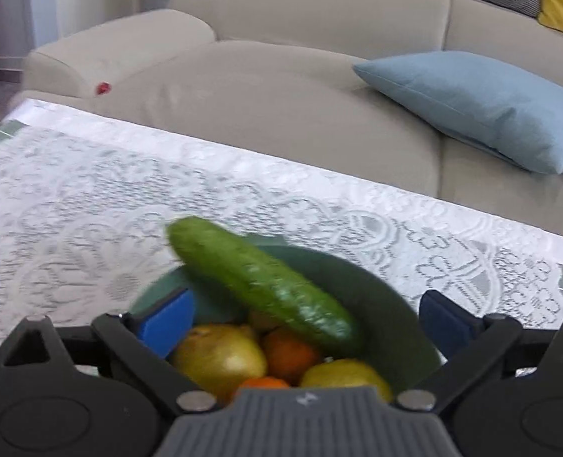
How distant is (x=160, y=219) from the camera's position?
41.4cm

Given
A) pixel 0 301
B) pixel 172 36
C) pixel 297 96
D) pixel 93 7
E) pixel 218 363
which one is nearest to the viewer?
pixel 218 363

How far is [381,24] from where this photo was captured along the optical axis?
996mm

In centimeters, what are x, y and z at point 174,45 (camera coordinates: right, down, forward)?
(-32.7, -53.9, 99.2)

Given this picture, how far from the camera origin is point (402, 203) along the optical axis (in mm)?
463

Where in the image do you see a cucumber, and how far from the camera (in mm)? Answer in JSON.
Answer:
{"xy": [264, 282], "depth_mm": 232}

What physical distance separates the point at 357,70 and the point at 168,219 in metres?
0.501

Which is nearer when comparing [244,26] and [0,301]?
[0,301]

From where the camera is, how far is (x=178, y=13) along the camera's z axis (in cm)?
111.0

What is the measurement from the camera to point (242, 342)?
231mm

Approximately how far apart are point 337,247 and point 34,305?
31.9 centimetres

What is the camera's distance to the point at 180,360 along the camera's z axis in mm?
222

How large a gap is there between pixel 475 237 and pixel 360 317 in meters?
0.246

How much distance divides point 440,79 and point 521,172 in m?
0.223

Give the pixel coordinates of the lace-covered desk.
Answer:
(64,206)

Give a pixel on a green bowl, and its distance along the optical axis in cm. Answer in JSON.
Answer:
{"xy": [392, 318], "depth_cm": 24.2}

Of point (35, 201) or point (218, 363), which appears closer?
point (218, 363)

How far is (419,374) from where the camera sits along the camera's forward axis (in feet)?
0.671

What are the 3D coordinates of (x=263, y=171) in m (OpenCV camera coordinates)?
(-0.024, -0.076, 0.500)

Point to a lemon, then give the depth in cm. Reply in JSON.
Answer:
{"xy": [342, 375], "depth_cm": 21.8}

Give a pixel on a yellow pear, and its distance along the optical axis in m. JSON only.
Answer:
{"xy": [218, 356], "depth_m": 0.219}

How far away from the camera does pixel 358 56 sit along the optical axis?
104.5 centimetres
